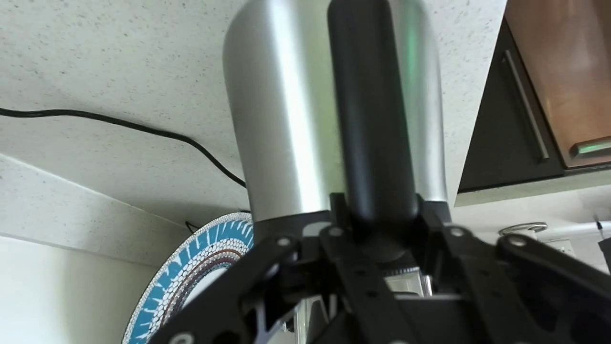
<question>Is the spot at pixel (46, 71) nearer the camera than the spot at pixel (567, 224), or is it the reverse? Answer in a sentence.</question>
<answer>Depth-wise, of the spot at pixel (46, 71) and the spot at pixel (567, 224), the nearer is the spot at pixel (46, 71).</answer>
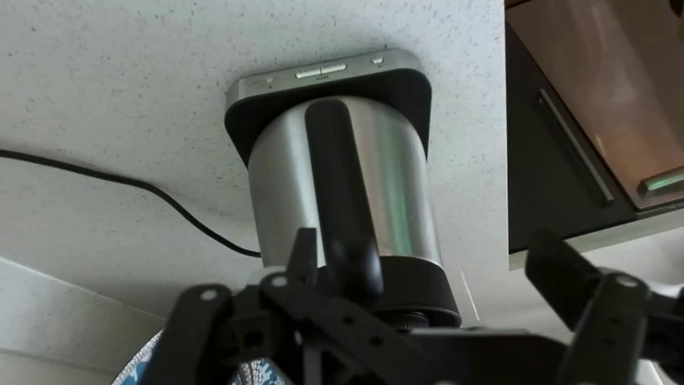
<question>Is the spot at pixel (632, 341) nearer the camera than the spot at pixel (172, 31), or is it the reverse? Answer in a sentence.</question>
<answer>Depth-wise, of the spot at pixel (632, 341) and the spot at pixel (172, 31), the nearer is the spot at pixel (632, 341).</answer>
